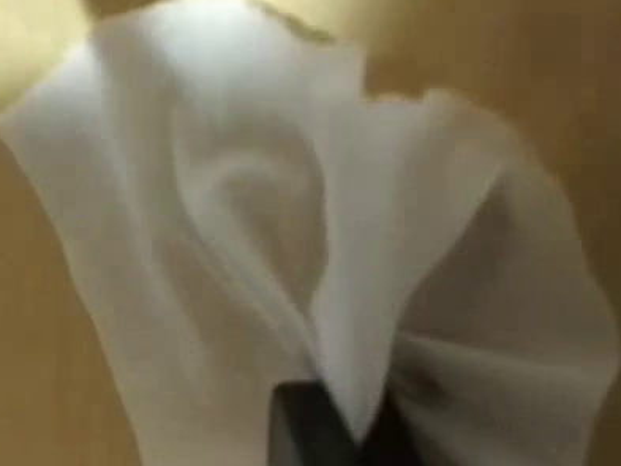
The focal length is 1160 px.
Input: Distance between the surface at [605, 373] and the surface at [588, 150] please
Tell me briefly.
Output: I'd say 2.8 centimeters.
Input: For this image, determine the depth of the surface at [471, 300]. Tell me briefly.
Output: Somewhere near 15.2 centimeters.
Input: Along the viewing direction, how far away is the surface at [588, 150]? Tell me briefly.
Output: Its depth is about 14.0 centimeters.
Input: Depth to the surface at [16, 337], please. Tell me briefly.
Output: Its depth is about 21.9 centimeters.
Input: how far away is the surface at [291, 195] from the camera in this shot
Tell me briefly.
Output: About 15.8 centimeters.
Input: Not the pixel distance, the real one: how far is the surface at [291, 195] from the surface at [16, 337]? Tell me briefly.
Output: About 8.6 centimeters, straight-line.
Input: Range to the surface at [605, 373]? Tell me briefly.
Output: Estimated at 14.9 centimeters.
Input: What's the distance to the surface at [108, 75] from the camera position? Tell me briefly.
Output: I'd estimate 16.4 centimeters.
